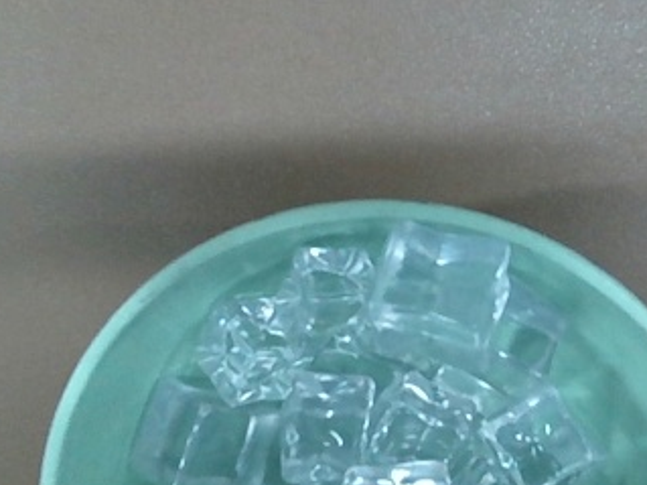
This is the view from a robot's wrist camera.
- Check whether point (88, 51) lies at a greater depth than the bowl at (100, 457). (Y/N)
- Y
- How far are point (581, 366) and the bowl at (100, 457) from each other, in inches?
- That's roughly 4.0 inches.
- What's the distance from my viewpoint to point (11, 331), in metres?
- Its depth is about 0.216 metres.
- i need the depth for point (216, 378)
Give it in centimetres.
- Estimated at 17.6 centimetres.
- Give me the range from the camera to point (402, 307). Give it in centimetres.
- 15.9 centimetres or so.
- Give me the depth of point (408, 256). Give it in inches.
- I'd say 5.9 inches.
